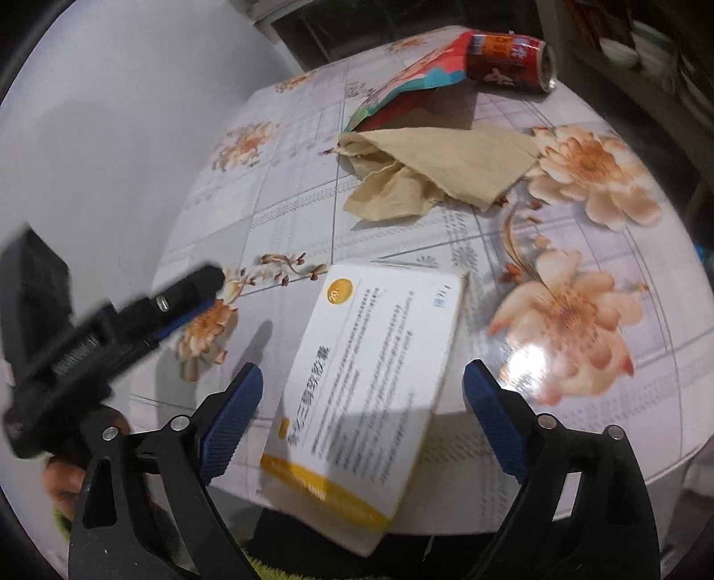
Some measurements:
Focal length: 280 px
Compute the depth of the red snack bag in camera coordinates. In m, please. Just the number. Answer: 0.155
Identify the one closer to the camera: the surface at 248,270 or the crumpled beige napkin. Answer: crumpled beige napkin
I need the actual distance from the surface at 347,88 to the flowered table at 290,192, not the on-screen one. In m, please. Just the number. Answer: 0.232
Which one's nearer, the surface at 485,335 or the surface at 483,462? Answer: surface at 483,462
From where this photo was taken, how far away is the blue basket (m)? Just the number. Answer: blue basket not visible
